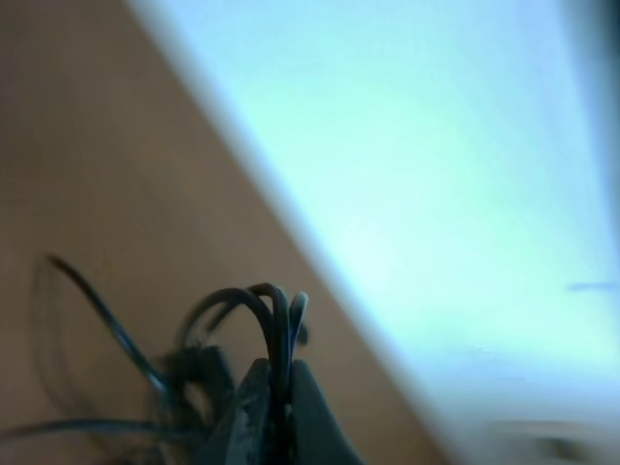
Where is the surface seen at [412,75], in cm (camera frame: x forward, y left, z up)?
(45.0, -10.8, 16.7)

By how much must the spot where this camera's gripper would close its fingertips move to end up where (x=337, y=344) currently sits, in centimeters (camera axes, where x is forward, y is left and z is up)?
(57.7, -5.0, -14.4)

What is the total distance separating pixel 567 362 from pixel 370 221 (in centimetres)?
39.7

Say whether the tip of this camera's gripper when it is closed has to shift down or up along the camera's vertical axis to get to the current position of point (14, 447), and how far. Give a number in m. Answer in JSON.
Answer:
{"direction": "down", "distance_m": 0.114}

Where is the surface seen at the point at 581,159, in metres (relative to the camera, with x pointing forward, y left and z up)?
(0.469, -0.295, 0.079)

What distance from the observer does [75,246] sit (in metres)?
0.34

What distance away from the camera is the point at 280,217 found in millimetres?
620

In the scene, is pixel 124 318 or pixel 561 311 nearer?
pixel 124 318

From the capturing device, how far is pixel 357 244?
24.39 inches

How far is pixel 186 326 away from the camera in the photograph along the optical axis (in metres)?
0.43

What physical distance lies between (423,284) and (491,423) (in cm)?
39.1

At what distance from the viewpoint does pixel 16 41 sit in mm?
342

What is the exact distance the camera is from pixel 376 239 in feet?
1.99

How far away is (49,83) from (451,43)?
382mm

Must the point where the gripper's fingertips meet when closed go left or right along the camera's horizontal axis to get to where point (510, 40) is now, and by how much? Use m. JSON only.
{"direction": "right", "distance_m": 0.199}

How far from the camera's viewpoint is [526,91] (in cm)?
43.7

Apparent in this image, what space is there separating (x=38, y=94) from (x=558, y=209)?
56.3 centimetres

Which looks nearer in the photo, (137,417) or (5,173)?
(5,173)

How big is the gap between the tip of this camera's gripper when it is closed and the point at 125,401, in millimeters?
318

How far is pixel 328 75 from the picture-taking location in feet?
1.54

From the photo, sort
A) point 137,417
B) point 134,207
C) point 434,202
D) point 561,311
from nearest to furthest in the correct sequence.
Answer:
1. point 137,417
2. point 134,207
3. point 434,202
4. point 561,311

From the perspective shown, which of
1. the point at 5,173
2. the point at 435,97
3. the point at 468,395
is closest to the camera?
the point at 5,173

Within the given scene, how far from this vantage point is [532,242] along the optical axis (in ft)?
1.80

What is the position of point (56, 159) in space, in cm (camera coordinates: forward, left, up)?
(34.9, 21.9, 6.3)

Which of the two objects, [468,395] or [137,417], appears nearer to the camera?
[137,417]

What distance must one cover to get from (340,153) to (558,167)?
24.6 cm

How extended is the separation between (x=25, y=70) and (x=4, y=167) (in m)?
0.09
